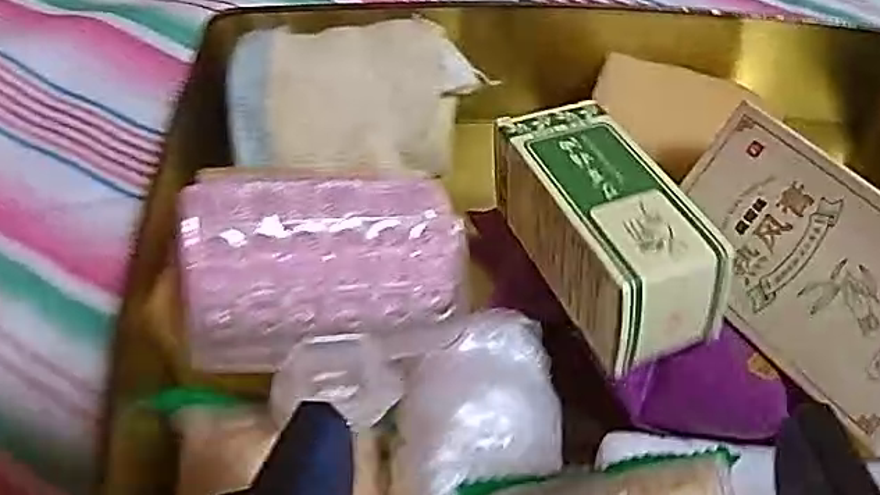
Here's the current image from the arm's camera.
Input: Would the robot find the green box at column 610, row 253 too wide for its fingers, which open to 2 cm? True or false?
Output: True.
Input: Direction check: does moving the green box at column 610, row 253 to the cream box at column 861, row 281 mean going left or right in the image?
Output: right
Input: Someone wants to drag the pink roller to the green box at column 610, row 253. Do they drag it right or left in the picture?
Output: right
